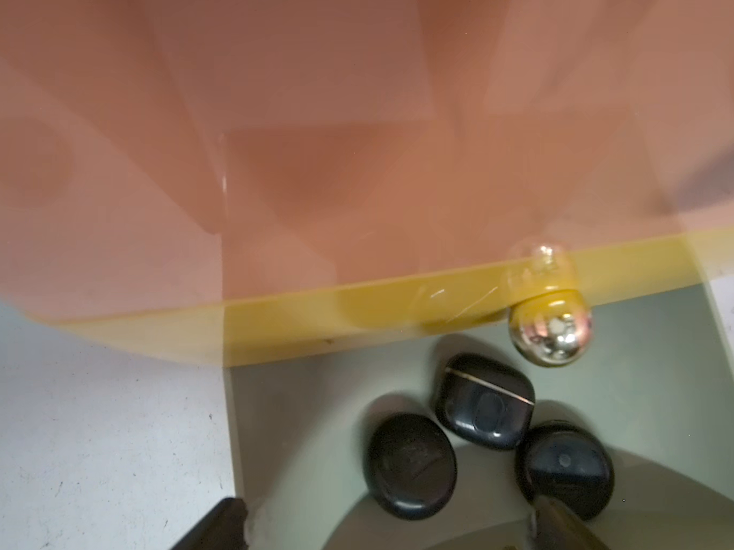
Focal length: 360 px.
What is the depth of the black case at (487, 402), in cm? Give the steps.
True span ≈ 5.2 cm
Edges: (440, 386), (530, 417)
Span in pixels = √((530 - 440)² + (417 - 386)²) = 95 px
Distance = focal length × true span / span in pixels = 360 × 5.2 / 95 = 19.7 cm
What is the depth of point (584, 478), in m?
0.20
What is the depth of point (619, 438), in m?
0.22
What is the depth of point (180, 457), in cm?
21.2
